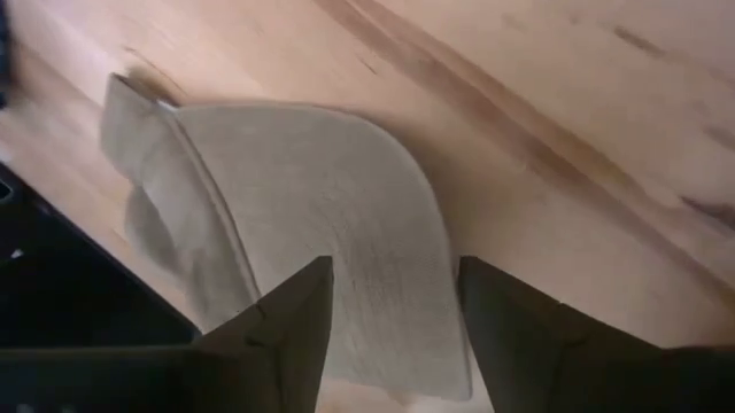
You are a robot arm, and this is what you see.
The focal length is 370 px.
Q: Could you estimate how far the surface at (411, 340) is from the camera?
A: roughly 14.5 cm
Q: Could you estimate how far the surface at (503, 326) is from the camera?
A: roughly 7.9 cm
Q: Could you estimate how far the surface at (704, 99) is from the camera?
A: roughly 8.5 cm
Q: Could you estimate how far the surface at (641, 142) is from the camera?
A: roughly 9.5 cm
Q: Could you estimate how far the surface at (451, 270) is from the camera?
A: roughly 12.8 cm
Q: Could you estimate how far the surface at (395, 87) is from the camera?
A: roughly 12.0 cm
